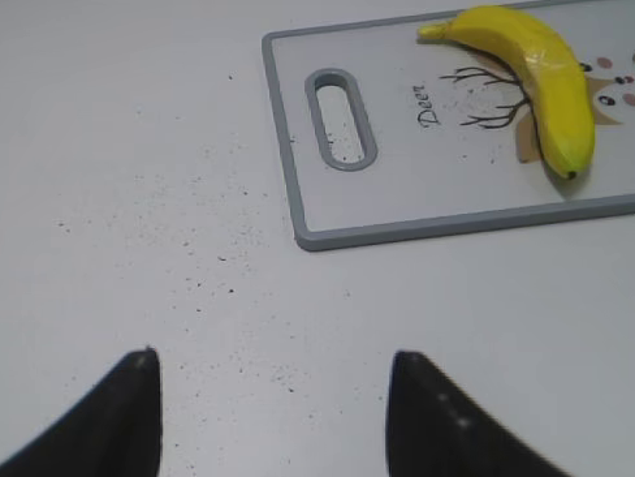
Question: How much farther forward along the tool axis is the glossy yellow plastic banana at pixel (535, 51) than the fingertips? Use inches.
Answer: 14.8 inches

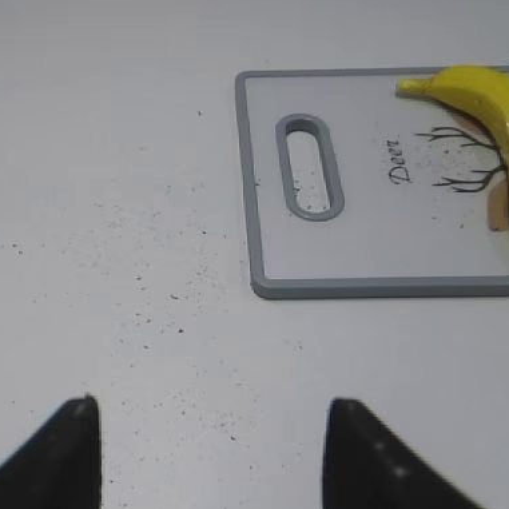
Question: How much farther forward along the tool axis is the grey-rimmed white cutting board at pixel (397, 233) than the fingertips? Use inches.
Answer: 12.3 inches

